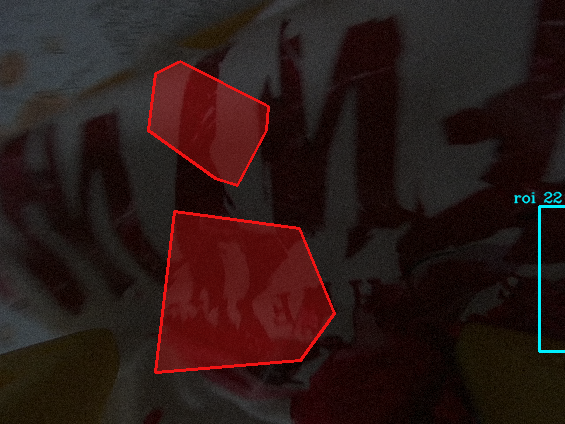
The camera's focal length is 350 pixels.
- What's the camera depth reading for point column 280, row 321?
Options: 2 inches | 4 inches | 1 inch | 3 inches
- 4 inches
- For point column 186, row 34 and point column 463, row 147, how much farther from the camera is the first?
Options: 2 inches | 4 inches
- 4 inches
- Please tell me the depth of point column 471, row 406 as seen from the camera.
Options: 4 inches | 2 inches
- 4 inches
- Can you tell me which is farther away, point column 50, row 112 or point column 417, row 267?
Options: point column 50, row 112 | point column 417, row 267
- point column 50, row 112
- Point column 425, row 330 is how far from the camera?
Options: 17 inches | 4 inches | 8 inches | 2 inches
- 4 inches
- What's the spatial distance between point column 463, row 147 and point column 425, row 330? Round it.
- 2 inches
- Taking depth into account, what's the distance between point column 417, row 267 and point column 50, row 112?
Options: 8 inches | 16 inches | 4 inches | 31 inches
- 8 inches
